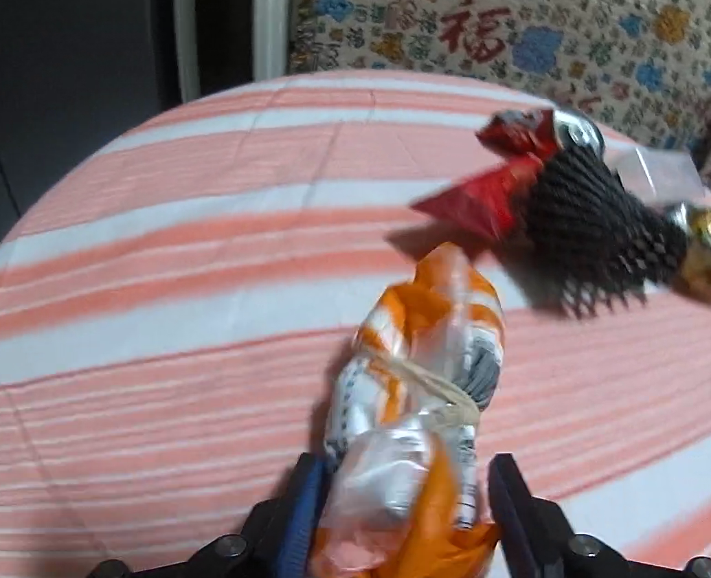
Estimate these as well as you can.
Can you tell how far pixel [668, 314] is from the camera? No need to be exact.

about 187 mm

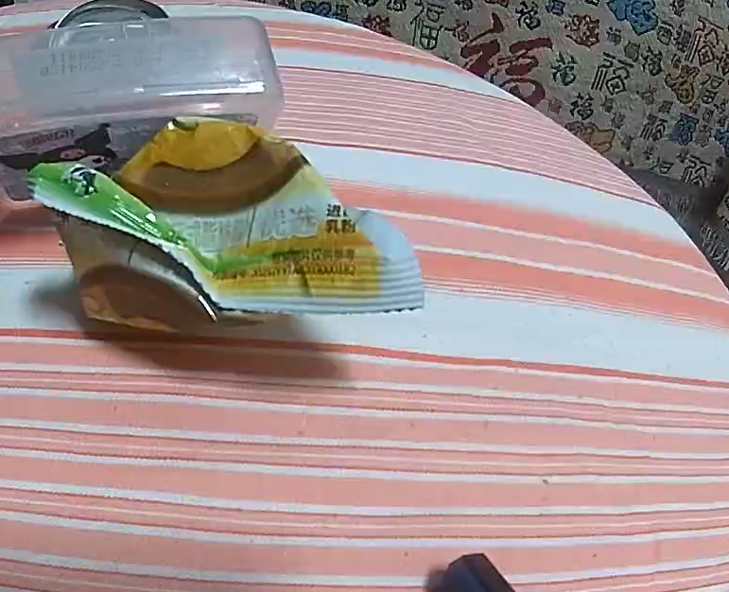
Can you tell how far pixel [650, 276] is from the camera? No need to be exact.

about 224 mm

